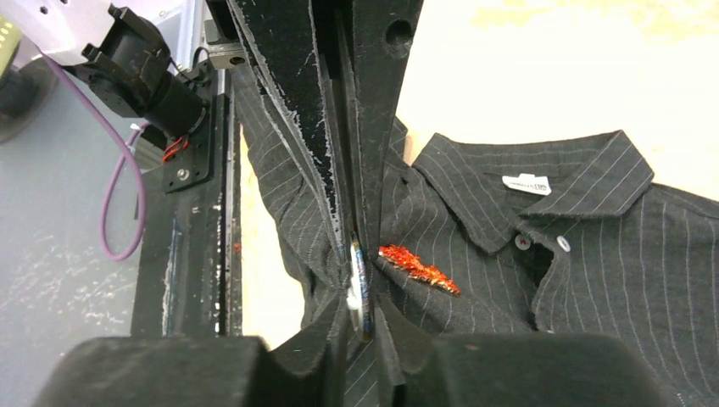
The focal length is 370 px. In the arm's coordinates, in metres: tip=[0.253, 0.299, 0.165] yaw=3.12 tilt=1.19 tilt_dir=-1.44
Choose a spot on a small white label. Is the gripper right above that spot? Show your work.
Small white label: pixel (532, 184)
Where the gripper would land: (432, 334)
Error right in the picture ≈ 0.087 m
Error up in the picture ≈ 0.098 m
Picture right, in the arm's axes = (cos(yaw), sin(yaw)) = (cos(3.12), sin(3.12)) = (-1.000, 0.022)
Picture up, in the arm's axes = (-sin(yaw), cos(yaw)) = (-0.022, -1.000)
Move = error right * picture right + error up * picture up = 0.087 * (-1.000, 0.022) + 0.098 * (-0.022, -1.000) = (-0.089, -0.096) m
New position = tip + move = (0.253, 0.299) + (-0.089, -0.096) = (0.164, 0.203) m
Distance to move = sqrt((-0.089)^2 + (-0.096)^2) = 0.131 m
Lined up (within 0.02 m)? 0.131 >= 0.02, so no
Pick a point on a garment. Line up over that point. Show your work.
Garment: pixel (607, 271)
Where the gripper would land: (432, 334)
Error right in the picture ≈ 0.121 m
Error up in the picture ≈ 0.033 m
Picture right, in the arm's axes = (cos(yaw), sin(yaw)) = (cos(3.12), sin(3.12)) = (-1.000, 0.022)
Picture up, in the arm's axes = (-sin(yaw), cos(yaw)) = (-0.022, -1.000)
Move = error right * picture right + error up * picture up = 0.121 * (-1.000, 0.022) + 0.033 * (-0.022, -1.000) = (-0.122, -0.030) m
New position = tip + move = (0.253, 0.299) + (-0.122, -0.030) = (0.131, 0.269) m
Distance to move = sqrt((-0.122)^2 + (-0.030)^2) = 0.126 m
Already lined up (within 0.02 m)? 0.126 >= 0.02, so no
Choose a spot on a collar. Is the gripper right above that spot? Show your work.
Collar: pixel (600, 164)
Where the gripper would land: (432, 334)
Error right in the picture ≈ 0.130 m
Error up in the picture ≈ 0.100 m
Picture right, in the arm's axes = (cos(yaw), sin(yaw)) = (cos(3.12), sin(3.12)) = (-1.000, 0.022)
Picture up, in the arm's axes = (-sin(yaw), cos(yaw)) = (-0.022, -1.000)
Move = error right * picture right + error up * picture up = 0.130 * (-1.000, 0.022) + 0.100 * (-0.022, -1.000) = (-0.132, -0.097) m
New position = tip + move = (0.253, 0.299) + (-0.132, -0.097) = (0.121, 0.202) m
Distance to move = sqrt((-0.132)^2 + (-0.097)^2) = 0.164 m
Lined up (within 0.02 m)? 0.164 >= 0.02, so no
